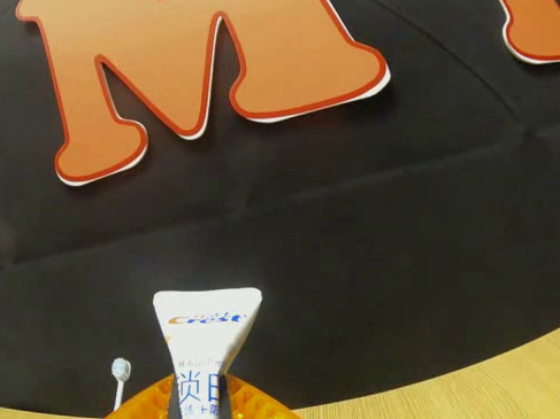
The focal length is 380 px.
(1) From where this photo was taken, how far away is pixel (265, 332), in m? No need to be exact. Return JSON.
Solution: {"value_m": 0.38}
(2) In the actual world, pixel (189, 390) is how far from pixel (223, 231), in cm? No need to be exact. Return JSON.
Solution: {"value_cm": 25}
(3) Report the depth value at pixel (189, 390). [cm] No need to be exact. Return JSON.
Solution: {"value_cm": 11}
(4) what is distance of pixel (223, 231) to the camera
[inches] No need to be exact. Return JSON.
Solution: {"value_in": 14}
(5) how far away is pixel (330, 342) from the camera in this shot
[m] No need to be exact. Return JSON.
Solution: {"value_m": 0.37}
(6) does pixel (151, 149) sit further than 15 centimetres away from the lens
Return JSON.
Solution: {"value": true}
